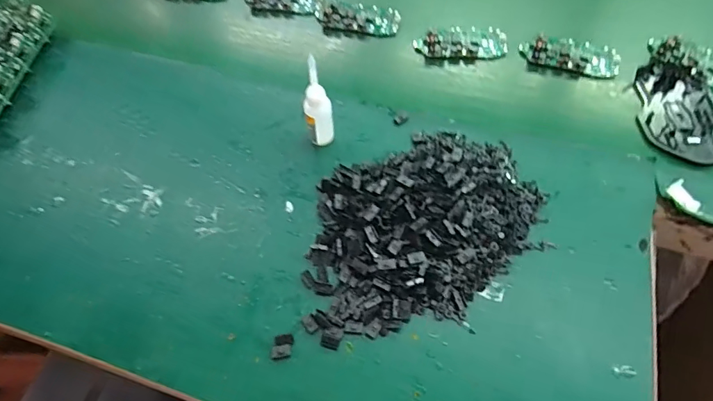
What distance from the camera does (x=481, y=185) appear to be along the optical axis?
379 millimetres

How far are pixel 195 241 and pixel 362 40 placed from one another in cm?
30.1

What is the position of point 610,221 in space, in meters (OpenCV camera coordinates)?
(0.211, 0.017, 0.374)

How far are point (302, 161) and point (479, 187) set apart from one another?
0.16m

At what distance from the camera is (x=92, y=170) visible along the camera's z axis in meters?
0.41

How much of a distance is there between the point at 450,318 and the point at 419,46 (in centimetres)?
30.2

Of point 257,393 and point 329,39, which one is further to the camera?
point 329,39

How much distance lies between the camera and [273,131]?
0.43m

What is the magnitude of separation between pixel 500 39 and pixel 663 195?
228mm

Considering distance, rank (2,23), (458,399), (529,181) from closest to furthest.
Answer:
(458,399) < (529,181) < (2,23)

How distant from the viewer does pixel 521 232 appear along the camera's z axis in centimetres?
36.5

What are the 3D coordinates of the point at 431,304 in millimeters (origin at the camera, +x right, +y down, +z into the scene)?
(56, 78, 338)

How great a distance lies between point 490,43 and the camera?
18.99 inches

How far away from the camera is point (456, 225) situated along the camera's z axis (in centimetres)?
36.0

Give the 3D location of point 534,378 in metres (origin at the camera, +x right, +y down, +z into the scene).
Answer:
(0.123, 0.123, 0.313)

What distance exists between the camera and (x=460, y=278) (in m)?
0.34

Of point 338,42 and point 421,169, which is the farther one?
point 338,42

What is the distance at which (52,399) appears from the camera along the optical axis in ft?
1.44

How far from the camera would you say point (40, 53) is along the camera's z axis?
0.48 m

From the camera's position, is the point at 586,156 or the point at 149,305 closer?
the point at 149,305

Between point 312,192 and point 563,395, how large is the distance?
9.57 inches

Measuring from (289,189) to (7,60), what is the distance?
0.35 m

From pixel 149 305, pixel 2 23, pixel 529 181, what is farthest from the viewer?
pixel 2 23
